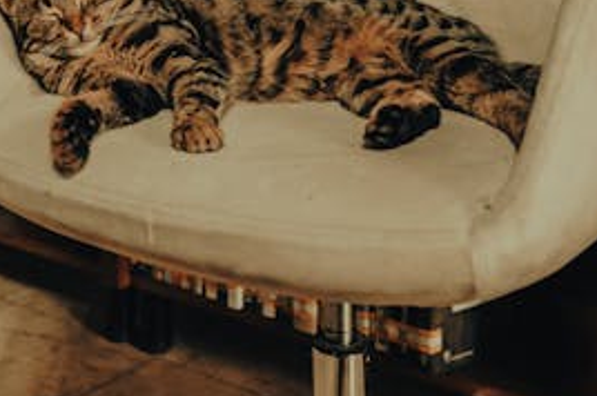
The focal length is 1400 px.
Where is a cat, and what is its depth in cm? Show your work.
Position in the image: (246, 56)
Edges: (14, 34), (535, 78)
Size in the image = sqrt((535 - 14)^2 + (78 - 34)^2) = 523 px
True size: about 50.9 cm
Distance = focal length * true size / size in the image = 1400 * 50.9 / 523 = 136.3 cm
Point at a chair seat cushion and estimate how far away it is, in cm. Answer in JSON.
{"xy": [257, 196], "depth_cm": 102.2}
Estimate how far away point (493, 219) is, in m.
0.960
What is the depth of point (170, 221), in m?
1.023
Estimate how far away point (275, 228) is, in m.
0.983
